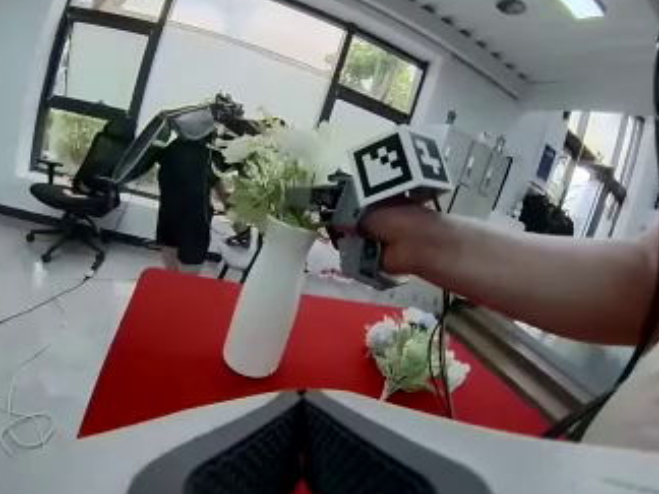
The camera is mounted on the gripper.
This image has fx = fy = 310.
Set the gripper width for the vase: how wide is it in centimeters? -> ~8.1 centimeters
